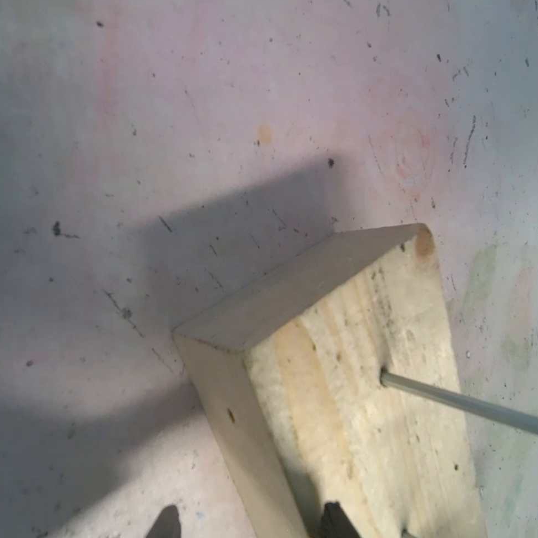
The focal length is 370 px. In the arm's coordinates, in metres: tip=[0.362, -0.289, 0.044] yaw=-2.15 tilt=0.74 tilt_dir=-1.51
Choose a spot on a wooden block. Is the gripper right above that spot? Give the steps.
Wooden block: at (285, 353)
Where the gripper would land: (197, 466)
Offset right in the picture: about 0.002 m
Offset up in the picture: about 0.039 m
Picture right, in the arm's axes = (cos(yaw), sin(yaw)) = (cos(-2.15), sin(-2.15)) = (-0.547, -0.837)
Picture up, in the arm's axes = (-sin(yaw), cos(yaw)) = (0.837, -0.547)
Move = offset right * picture right + offset up * picture up = 0.002 * (-0.547, -0.837) + 0.039 * (0.837, -0.547) = (0.032, -0.023) m
Target = tip + move = (0.362, -0.289) + (0.032, -0.023) = (0.394, -0.312) m
Length of the move = sqrt(0.032^2 + (-0.023)^2) = 0.039 m
Lined up (within 0.02 m)? 0.039 >= 0.02, so no
